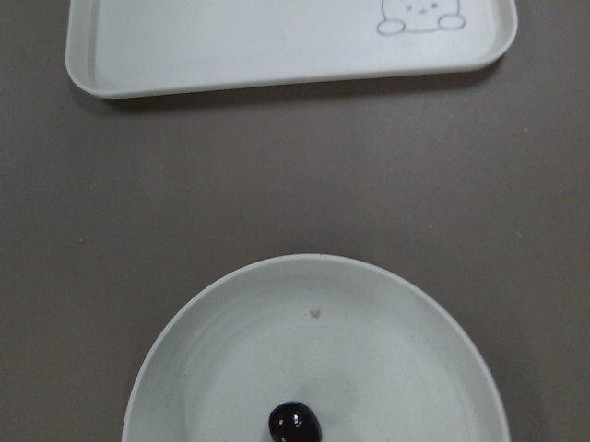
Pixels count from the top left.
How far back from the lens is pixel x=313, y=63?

300 millimeters

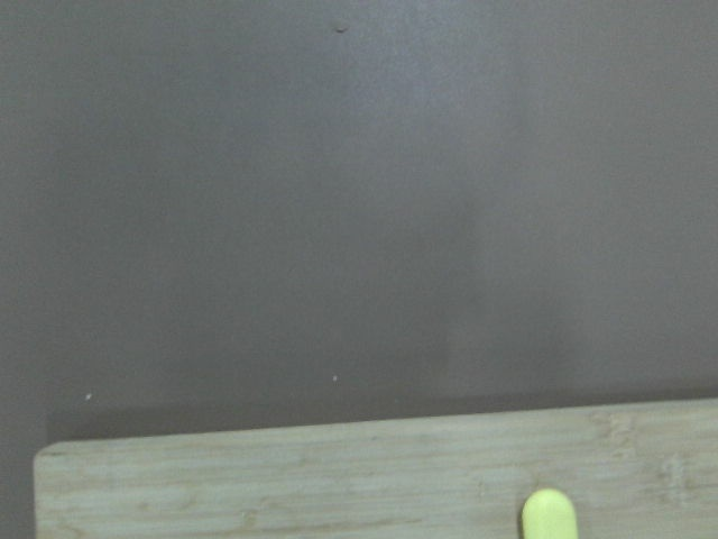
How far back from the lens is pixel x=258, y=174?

245 millimeters

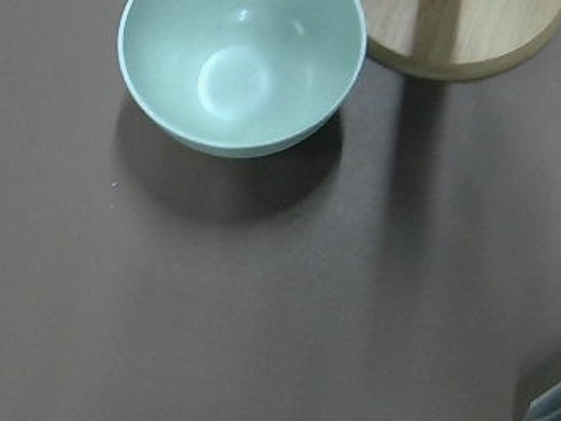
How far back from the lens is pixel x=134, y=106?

391 millimeters

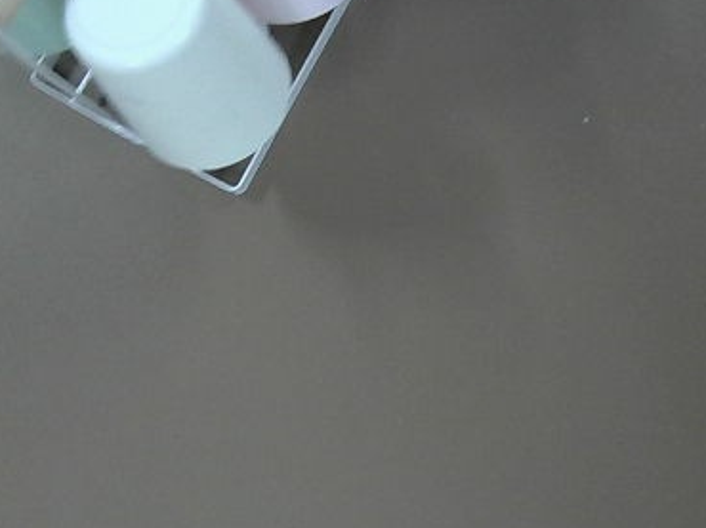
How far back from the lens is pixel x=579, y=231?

465 millimeters

